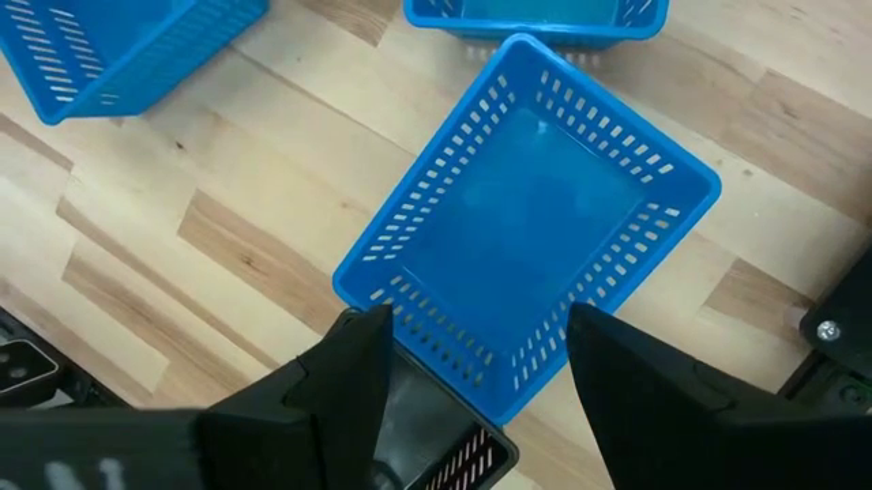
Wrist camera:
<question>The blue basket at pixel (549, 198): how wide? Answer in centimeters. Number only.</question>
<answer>15.2</answer>
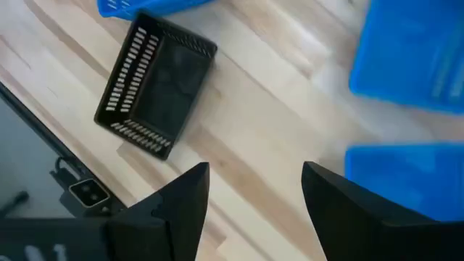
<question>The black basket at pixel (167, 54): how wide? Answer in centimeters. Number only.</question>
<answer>11.0</answer>
